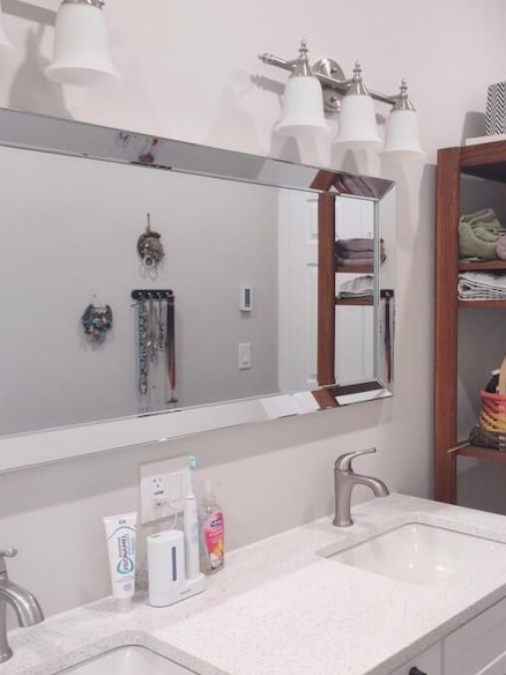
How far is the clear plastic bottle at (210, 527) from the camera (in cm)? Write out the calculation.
Opposite edges: (209, 482), (211, 573)
True size ~ 18.5 cm
Apparent size = sqrt((211 - 209)**2 + (573 - 482)**2) = 91 px
Focal length ~ 730 px
Depth = focal length * true size / apparent size = 730 * 18.5 / 91 = 148.4 cm
